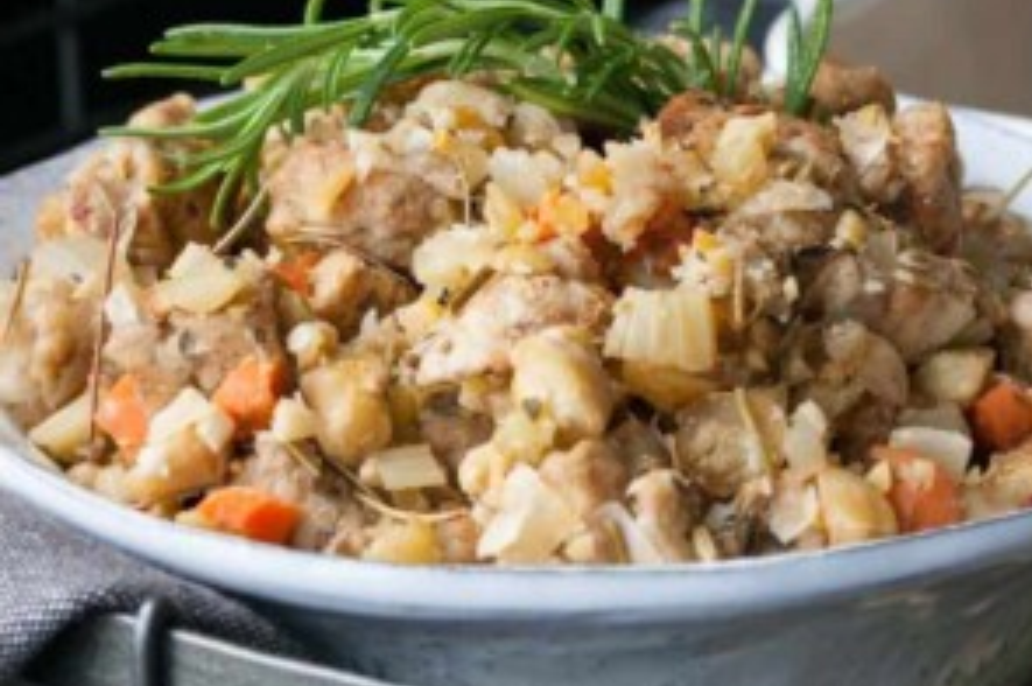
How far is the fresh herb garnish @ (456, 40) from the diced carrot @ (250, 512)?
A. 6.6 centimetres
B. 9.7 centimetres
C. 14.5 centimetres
B
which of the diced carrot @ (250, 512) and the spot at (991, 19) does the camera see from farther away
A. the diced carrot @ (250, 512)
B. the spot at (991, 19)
B
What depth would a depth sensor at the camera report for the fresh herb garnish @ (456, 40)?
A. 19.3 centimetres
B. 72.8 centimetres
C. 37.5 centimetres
B
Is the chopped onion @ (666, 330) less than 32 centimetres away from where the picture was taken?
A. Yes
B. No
B
